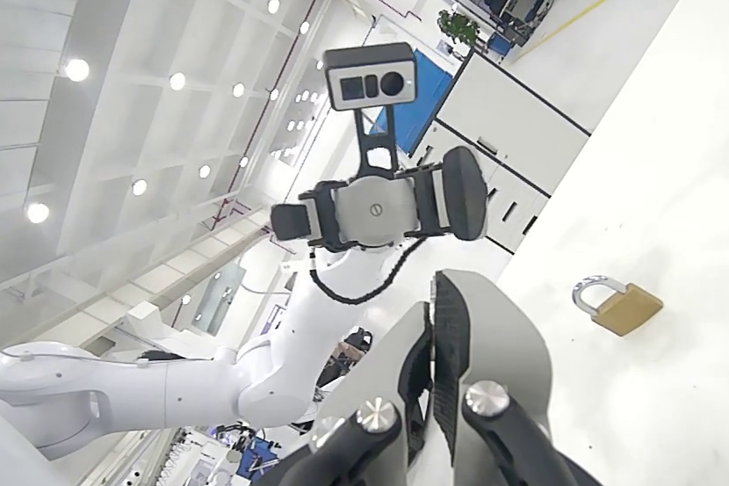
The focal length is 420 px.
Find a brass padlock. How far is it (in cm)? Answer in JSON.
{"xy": [629, 306], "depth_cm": 32.1}
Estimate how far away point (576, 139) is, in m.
1.989
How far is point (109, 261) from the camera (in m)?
4.489
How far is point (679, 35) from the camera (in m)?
0.490
